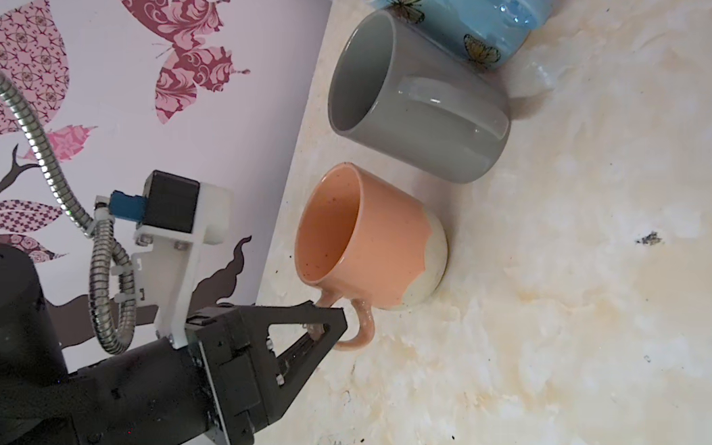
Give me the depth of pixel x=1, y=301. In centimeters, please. 19.1 centimeters.
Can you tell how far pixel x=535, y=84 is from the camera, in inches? 12.7 inches.
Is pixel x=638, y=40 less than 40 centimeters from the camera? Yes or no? Yes.
